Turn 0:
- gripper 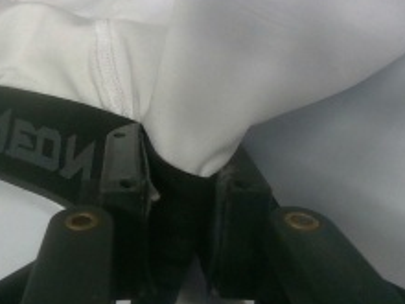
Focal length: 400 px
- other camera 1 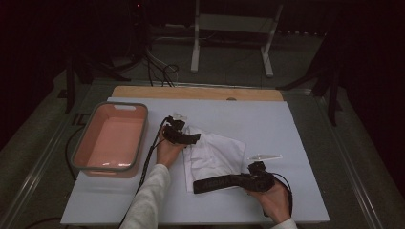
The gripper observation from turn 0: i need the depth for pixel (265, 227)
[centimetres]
7.6 cm
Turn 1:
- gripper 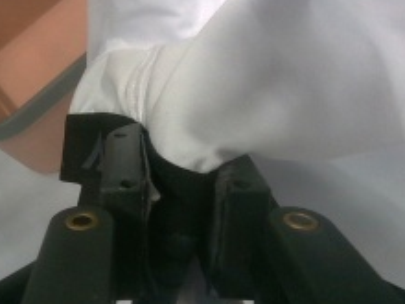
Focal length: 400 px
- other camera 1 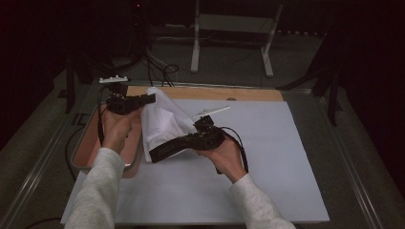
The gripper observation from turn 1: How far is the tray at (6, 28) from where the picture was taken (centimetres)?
37.8 cm
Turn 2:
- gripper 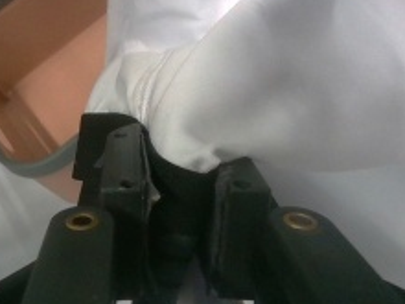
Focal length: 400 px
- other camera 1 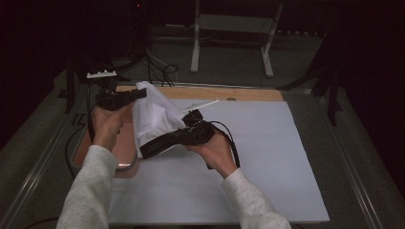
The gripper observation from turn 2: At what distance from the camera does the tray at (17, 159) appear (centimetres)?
25.9 cm
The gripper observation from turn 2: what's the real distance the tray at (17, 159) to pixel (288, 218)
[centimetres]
23.1 cm
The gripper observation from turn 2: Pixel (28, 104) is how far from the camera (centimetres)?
38.1 cm
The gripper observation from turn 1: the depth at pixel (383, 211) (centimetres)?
26.4 cm
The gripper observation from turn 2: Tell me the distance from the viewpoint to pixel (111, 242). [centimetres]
6.6 cm
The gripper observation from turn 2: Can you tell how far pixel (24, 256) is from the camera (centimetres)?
30.5 cm
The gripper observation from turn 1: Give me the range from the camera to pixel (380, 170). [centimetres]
27.6 cm
